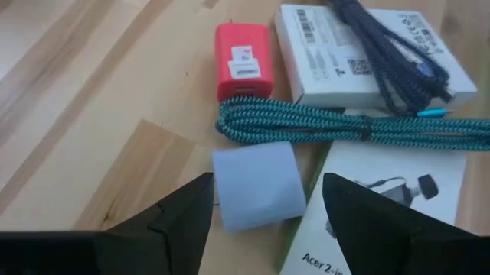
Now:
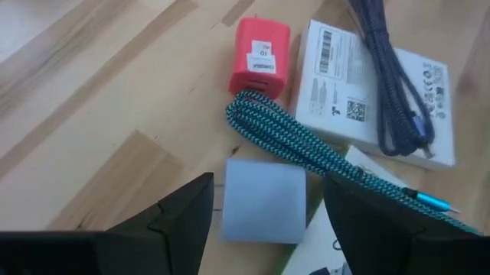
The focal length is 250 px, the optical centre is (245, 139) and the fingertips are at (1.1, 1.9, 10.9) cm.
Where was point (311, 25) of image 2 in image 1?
[283, 9]
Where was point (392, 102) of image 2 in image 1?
[387, 59]
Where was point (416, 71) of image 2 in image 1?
[396, 22]
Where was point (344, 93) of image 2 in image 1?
[341, 54]
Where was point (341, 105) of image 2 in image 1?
[342, 65]
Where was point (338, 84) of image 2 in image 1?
[331, 48]
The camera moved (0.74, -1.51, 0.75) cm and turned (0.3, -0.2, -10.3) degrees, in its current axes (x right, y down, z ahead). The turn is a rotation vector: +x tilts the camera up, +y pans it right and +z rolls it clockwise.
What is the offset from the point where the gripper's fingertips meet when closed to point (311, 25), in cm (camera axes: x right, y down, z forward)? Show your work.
In image 1: (283, 9)
Lens distortion: small
With the camera's turn undone = (283, 9) rotated by (-0.3, 0.2, 10.3) degrees = (306, 20)
Shift in x = 306 - 311 = -5 px, too small to triangulate
Depth by eye ≈ 17.2 cm
Right of the camera = (x - centre x) · depth / focal length = (311 - 245) · 17.2 / 250 = 4.5 cm
Down from the camera = (y - centre y) · depth / focal length = (25 - 139) · 17.2 / 250 = -7.8 cm
Offset = (right, down, depth) - fingertips = (4.5, -7.8, 17.2) - (1.1, 1.9, 10.9) = (3.4, -9.7, 6.3) cm
Would the fingertips close on that exact spot? no
